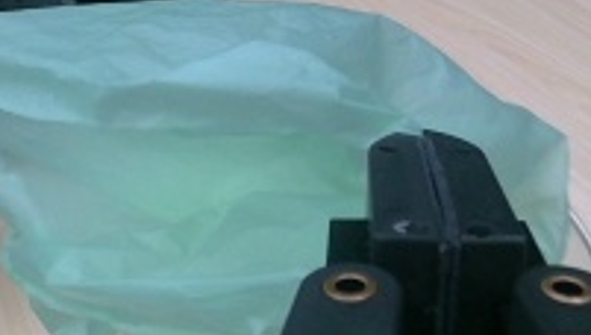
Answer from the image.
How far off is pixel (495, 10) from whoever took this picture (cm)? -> approx. 51.9 centimeters
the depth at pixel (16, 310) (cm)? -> approx. 40.4 centimeters
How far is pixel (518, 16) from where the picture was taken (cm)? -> approx. 51.1 centimeters
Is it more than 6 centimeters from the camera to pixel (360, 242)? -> yes
